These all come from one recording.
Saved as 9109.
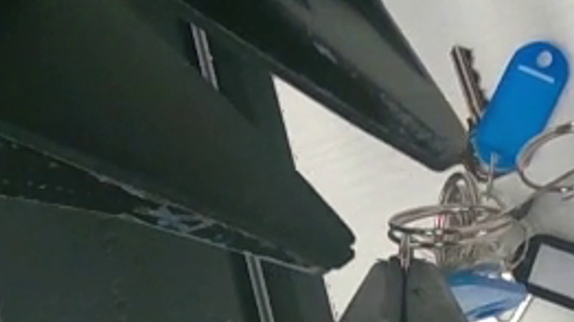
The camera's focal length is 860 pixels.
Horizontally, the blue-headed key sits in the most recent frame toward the right.
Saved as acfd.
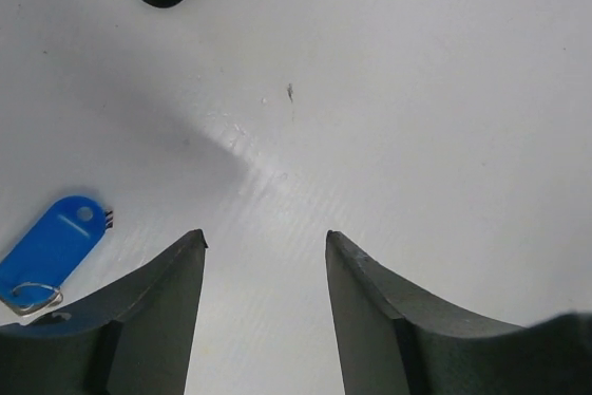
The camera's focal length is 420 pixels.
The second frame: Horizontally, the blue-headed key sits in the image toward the left.
